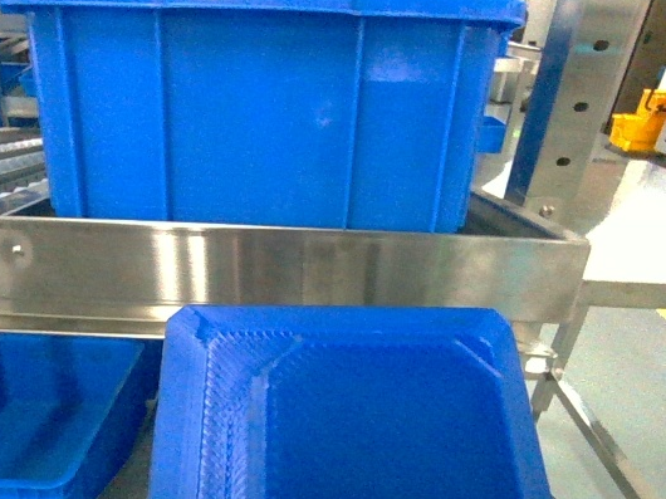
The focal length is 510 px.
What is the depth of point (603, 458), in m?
1.198
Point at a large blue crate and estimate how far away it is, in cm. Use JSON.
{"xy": [259, 106], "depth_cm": 34.8}
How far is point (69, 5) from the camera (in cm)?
32.7
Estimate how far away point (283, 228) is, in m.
0.364
